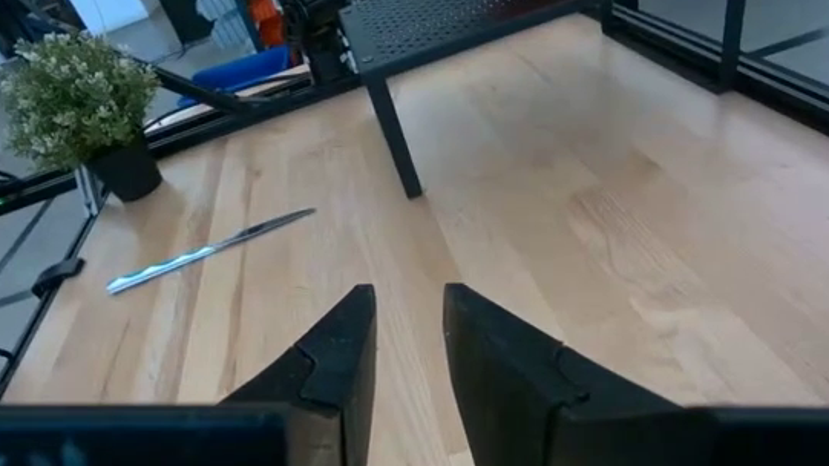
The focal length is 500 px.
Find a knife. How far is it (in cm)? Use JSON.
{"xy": [131, 279], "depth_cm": 51.4}
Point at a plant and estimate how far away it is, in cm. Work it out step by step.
Location: (75, 94)
Edge pixels: (78, 34), (78, 164)
Size in the image = 164 - 34 = 130 px
Physical size ≈ 15.6 cm
Distance = focal length * physical size / size in the image = 500 * 15.6 / 130 = 60.0 cm
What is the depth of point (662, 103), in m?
0.47
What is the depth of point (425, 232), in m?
0.44
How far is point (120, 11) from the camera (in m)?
4.48
